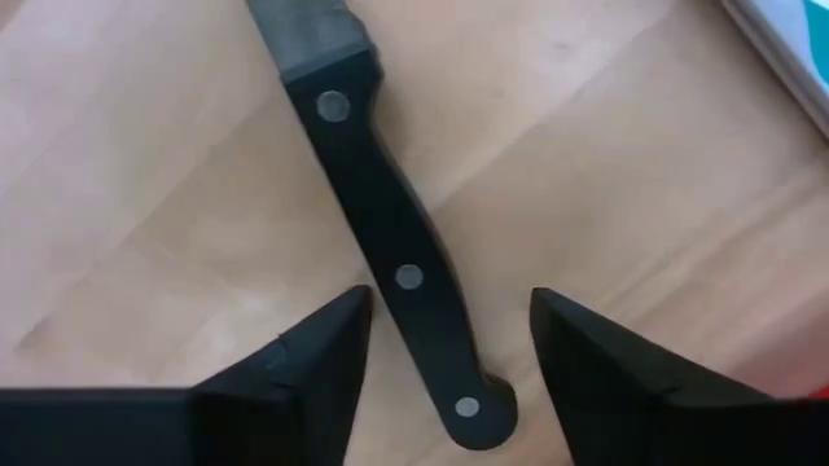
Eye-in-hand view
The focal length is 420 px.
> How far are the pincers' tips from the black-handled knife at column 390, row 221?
Approx. 3.5cm
